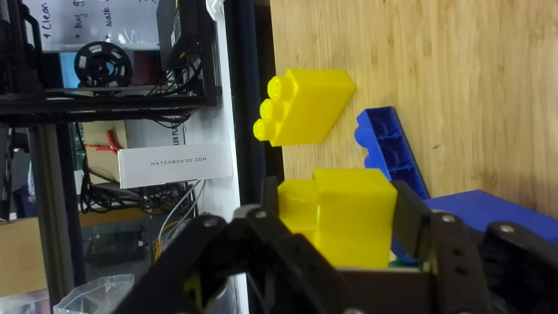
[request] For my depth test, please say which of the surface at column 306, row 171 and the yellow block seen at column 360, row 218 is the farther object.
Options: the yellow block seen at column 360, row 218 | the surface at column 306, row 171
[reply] the surface at column 306, row 171
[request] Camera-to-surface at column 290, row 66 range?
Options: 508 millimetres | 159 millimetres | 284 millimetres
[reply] 508 millimetres
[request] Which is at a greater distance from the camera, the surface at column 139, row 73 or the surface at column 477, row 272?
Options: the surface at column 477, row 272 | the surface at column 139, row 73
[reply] the surface at column 139, row 73
